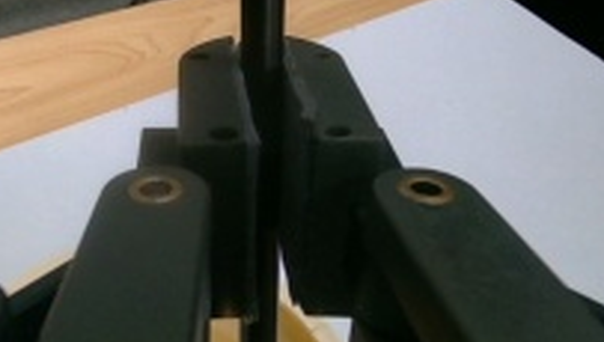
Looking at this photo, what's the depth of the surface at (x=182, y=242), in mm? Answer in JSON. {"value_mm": 69}
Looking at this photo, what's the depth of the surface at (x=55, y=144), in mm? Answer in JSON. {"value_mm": 302}
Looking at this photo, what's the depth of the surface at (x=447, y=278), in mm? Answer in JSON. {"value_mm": 67}
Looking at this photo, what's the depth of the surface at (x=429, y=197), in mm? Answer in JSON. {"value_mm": 81}
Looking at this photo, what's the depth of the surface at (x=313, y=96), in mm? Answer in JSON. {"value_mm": 95}
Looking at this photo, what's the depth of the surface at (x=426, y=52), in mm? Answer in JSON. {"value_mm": 479}
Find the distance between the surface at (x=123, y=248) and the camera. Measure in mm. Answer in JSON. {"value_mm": 67}
